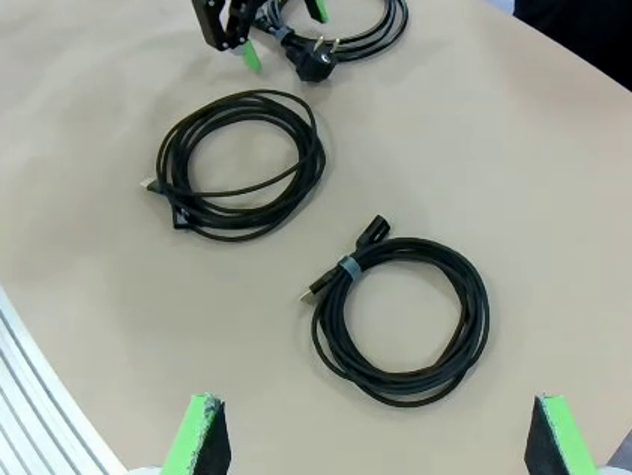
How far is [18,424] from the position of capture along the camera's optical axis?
0.59 metres

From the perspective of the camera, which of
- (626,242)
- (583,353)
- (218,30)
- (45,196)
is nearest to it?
(583,353)

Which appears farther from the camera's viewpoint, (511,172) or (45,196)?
(45,196)

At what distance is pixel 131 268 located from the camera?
48.4 cm

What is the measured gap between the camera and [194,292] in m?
0.47

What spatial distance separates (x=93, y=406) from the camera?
0.43m

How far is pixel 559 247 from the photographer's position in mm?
437

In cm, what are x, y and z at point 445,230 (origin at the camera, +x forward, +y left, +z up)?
(45.8, -11.0, 0.6)

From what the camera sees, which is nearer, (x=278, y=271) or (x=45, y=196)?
(x=278, y=271)

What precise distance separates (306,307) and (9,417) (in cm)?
44.5

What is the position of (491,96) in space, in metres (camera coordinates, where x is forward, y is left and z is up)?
(0.511, -0.173, 0.142)

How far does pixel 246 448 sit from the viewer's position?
40.4 centimetres

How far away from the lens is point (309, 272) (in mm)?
458

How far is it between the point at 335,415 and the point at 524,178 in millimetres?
268

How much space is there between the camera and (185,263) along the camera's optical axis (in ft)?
1.57

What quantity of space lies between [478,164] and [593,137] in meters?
0.13

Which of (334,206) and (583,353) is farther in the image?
(334,206)

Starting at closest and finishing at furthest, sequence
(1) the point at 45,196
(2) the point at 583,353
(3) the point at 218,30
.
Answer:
1. (2) the point at 583,353
2. (3) the point at 218,30
3. (1) the point at 45,196

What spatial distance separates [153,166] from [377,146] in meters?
0.22

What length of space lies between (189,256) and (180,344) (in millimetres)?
81

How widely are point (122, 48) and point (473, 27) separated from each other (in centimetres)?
41.5

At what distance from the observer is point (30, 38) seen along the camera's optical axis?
0.67 meters

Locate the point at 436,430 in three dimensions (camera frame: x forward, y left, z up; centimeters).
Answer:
(39.0, -9.1, -14.7)
